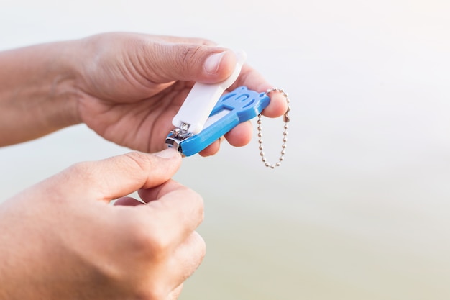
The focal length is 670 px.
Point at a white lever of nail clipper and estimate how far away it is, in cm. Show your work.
Position in the image: (204, 100)
Edges: (180, 127), (246, 54)
Size in the image = sqrt((246 - 180)^2 + (127 - 54)^2) = 98 px
True size ≈ 5.5 cm
Depth = focal length * true size / size in the image = 670 * 5.5 / 98 = 37.6 cm
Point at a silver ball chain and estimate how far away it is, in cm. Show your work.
Position in the image: (284, 132)
Edges: (270, 167), (280, 88)
Size in the image = sqrt((280 - 270)^2 + (167 - 88)^2) = 80 px
True size ≈ 4.9 cm
Depth = focal length * true size / size in the image = 670 * 4.9 / 80 = 41.0 cm
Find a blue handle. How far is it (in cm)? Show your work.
Position in the image: (232, 117)
Edges: (182, 152), (264, 93)
Size in the image = sqrt((264 - 182)^2 + (152 - 93)^2) = 101 px
True size ≈ 5.9 cm
Depth = focal length * true size / size in the image = 670 * 5.9 / 101 = 39.1 cm
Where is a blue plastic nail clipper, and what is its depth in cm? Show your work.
Position in the image: (213, 112)
Edges: (167, 146), (247, 88)
Size in the image = sqrt((247 - 167)^2 + (146 - 88)^2) = 99 px
True size ≈ 5.5 cm
Depth = focal length * true size / size in the image = 670 * 5.5 / 99 = 37.2 cm
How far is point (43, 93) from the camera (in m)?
0.46
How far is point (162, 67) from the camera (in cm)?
40.3
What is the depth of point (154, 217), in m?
0.29
